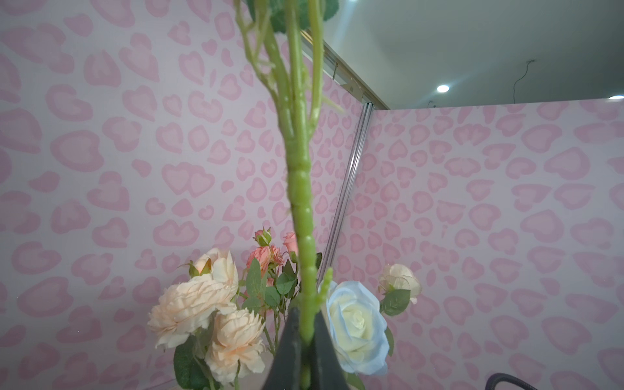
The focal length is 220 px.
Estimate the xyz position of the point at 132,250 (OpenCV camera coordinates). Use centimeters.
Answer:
(-38.2, 11.5, 48.7)

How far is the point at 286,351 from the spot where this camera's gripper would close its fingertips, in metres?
0.03

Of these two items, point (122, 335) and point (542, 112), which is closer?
point (122, 335)

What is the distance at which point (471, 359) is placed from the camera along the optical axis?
59.8 cm

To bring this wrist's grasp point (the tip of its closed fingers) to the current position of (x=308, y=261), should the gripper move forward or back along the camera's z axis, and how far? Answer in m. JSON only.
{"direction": "back", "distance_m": 0.021}

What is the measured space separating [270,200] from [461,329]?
0.66 m

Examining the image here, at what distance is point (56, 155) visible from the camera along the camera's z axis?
0.39m

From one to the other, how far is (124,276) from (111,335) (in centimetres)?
12.7

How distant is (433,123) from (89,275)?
3.350 ft

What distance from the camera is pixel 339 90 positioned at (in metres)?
0.82

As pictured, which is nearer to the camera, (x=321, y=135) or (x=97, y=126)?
(x=97, y=126)

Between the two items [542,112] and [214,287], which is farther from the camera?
[542,112]

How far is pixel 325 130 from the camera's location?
0.82 meters

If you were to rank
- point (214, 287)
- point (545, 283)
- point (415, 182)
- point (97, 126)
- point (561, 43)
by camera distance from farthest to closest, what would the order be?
1. point (561, 43)
2. point (415, 182)
3. point (545, 283)
4. point (97, 126)
5. point (214, 287)

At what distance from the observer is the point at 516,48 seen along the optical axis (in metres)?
1.73

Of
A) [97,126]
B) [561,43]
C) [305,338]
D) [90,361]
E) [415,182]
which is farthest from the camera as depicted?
[561,43]

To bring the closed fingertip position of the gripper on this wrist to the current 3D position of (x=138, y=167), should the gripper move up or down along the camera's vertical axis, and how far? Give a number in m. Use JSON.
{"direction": "up", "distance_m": 0.107}

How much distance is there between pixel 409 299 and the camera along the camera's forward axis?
1.333 feet

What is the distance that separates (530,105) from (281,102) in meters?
0.85

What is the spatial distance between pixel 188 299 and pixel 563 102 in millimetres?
902

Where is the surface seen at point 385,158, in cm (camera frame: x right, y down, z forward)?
(32.1, -13.3, 86.1)

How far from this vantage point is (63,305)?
42.7 cm

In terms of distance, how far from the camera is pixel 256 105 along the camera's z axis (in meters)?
0.63

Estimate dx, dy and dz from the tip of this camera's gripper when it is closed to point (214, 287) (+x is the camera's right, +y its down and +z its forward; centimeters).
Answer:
(-8.9, 3.6, 12.5)

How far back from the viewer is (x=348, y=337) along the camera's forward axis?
0.698 feet

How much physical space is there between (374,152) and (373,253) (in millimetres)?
377

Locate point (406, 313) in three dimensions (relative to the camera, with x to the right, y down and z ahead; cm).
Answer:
(34.1, 36.9, 72.8)
